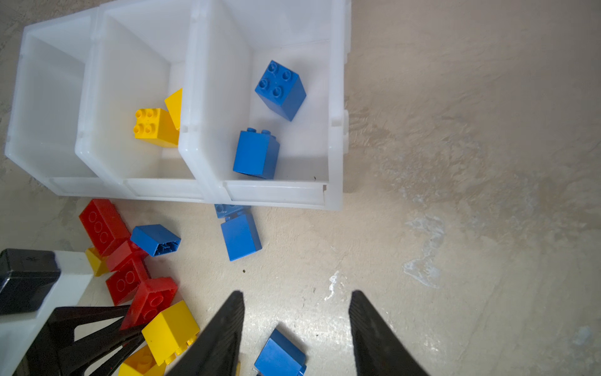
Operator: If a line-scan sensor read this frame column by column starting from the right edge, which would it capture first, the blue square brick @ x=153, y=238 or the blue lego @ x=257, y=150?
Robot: the blue lego
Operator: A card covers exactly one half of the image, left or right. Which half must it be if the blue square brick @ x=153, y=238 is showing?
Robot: right
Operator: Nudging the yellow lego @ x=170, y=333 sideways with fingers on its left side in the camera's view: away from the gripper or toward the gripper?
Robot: toward the gripper
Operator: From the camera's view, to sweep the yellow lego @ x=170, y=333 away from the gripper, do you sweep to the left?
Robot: yes
